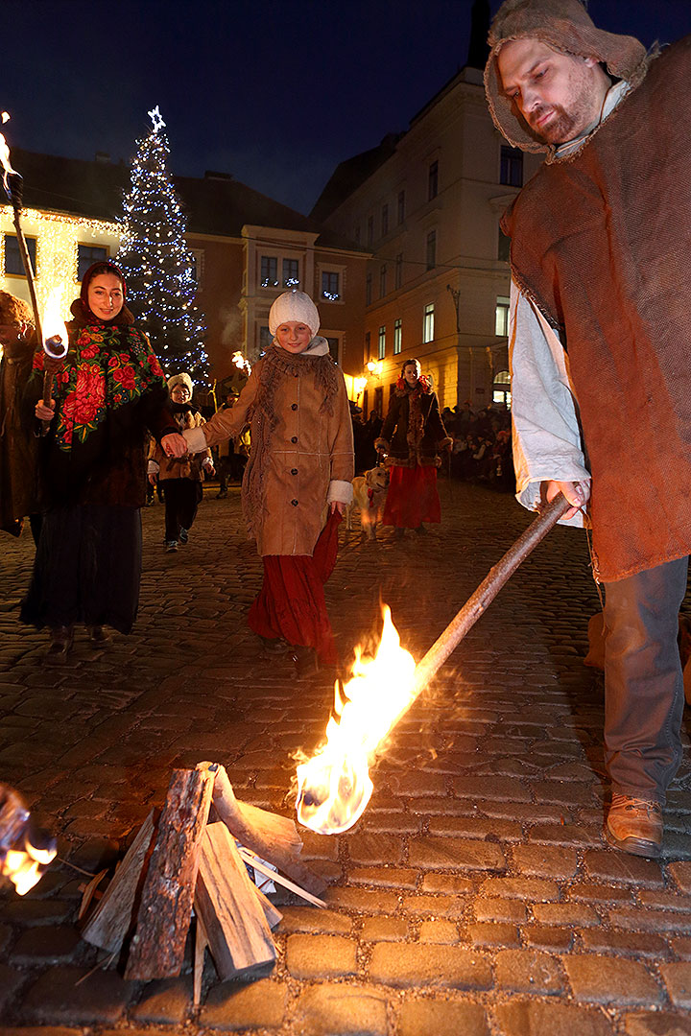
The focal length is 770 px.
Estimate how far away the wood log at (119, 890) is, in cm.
208.0
